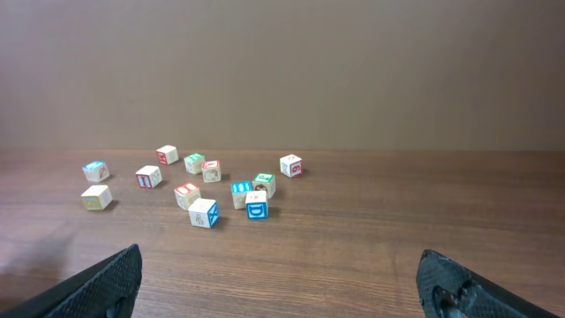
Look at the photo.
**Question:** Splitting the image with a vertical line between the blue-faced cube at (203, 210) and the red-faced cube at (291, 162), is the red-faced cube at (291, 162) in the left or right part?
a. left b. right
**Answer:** b.

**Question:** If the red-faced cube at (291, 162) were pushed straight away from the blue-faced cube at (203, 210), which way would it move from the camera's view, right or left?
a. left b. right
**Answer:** b.

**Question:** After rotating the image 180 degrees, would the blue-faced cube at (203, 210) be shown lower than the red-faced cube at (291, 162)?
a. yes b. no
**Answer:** b.

